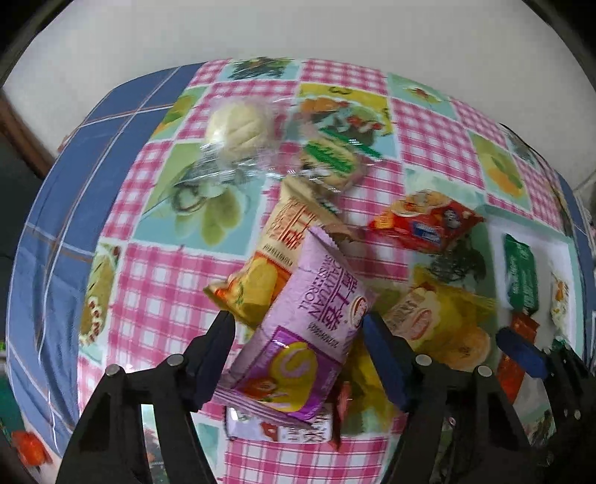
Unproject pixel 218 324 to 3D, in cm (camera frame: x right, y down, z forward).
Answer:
(-3.6, 3.2, 9.9)

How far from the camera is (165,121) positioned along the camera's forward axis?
22.0cm

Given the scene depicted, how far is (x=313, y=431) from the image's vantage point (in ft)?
0.36

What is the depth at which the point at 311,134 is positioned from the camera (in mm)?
205

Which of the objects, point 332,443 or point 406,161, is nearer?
point 332,443

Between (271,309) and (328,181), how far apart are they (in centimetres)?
10.9

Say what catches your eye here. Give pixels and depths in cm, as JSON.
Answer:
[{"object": "cream-orange cake packet", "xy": [276, 253], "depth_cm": 13.0}, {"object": "purple Swiss-roll packet", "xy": [309, 328], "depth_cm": 10.0}]

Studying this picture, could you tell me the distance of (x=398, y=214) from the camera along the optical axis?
0.14m

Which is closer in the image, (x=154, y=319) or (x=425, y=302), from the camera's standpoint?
(x=425, y=302)

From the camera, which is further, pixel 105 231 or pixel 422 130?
pixel 422 130

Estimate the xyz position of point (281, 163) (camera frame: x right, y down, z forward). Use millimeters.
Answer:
(-14, -83, 194)

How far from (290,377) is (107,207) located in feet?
0.81

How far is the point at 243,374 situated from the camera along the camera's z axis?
89mm

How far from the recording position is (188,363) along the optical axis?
0.234ft

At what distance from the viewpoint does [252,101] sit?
0.550 feet

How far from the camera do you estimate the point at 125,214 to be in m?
0.18

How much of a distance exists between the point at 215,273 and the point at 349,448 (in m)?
0.17

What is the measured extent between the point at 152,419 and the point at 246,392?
122 mm
